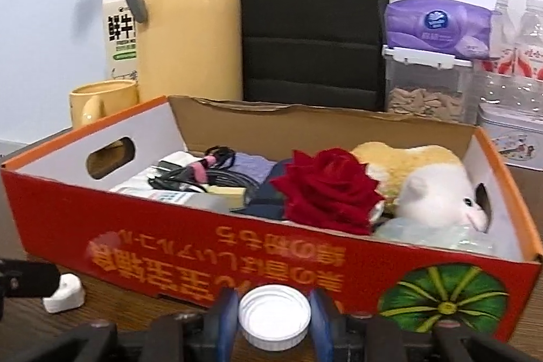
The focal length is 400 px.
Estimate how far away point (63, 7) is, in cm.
78.9
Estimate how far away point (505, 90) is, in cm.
48.4
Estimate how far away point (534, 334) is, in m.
0.192
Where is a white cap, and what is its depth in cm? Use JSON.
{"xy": [68, 296], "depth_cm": 21.3}
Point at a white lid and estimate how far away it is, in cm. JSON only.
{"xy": [274, 315], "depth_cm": 12.1}
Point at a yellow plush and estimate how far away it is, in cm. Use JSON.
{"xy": [391, 165], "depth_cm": 29.8}
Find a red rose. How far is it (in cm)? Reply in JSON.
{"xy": [328, 191], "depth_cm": 19.6}
